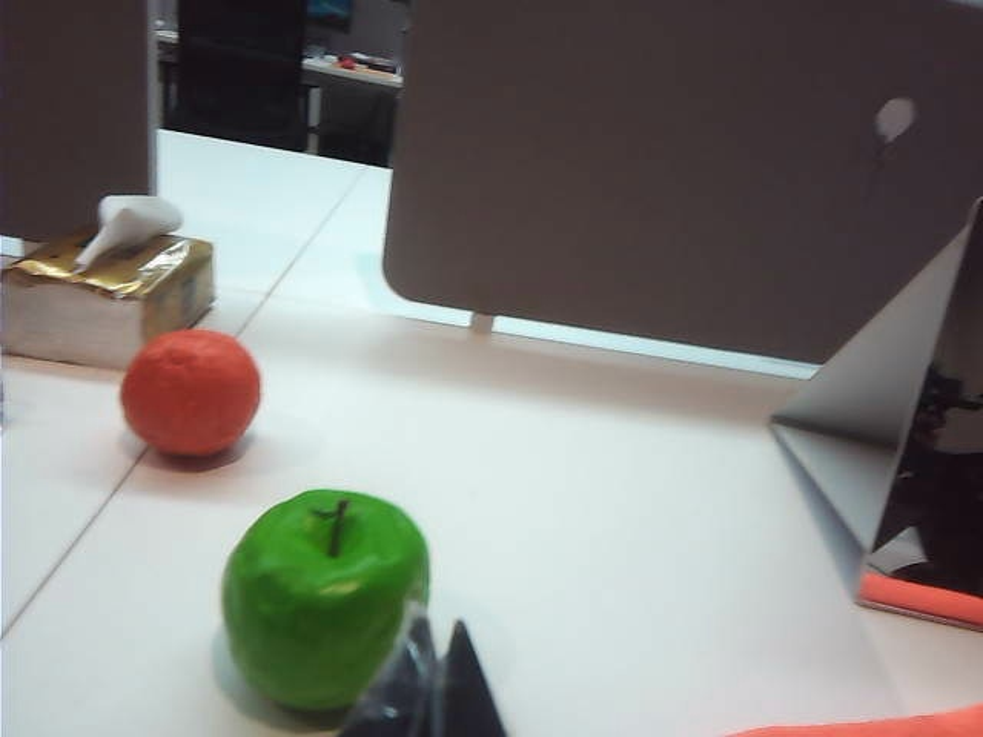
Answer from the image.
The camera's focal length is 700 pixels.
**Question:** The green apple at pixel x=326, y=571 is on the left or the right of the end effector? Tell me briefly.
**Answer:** To reach the green apple at pixel x=326, y=571, the hand has to go left.

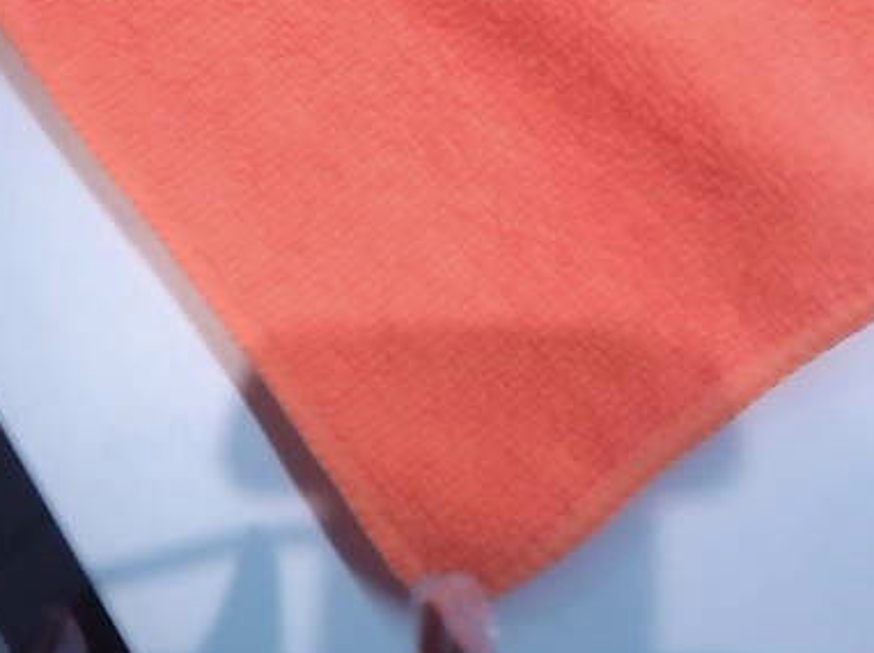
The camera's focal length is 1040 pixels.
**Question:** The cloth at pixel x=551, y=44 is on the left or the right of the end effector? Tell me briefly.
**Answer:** To reach the cloth at pixel x=551, y=44, the hand has to go right.

